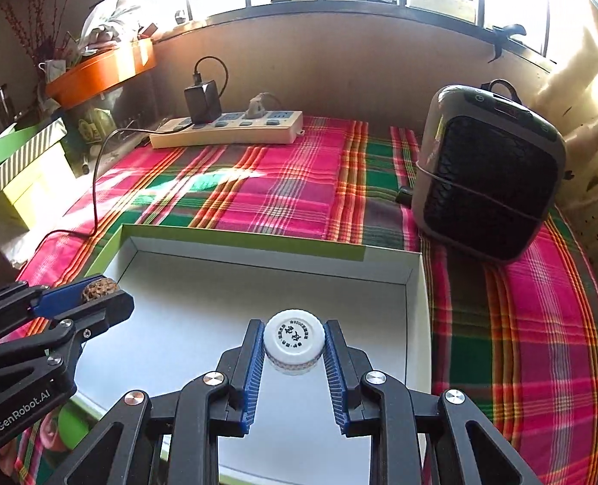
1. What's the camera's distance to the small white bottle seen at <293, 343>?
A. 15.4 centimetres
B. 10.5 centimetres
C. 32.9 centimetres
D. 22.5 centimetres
B.
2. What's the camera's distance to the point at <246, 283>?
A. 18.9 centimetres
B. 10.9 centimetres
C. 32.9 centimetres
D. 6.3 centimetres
A.
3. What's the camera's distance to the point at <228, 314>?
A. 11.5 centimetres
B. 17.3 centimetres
B.
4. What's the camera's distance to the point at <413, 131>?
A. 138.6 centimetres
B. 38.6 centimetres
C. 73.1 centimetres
B.
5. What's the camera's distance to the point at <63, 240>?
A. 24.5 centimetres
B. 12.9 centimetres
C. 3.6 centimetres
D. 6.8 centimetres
A.
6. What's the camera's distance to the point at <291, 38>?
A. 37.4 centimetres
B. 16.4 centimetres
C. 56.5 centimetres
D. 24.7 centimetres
A.
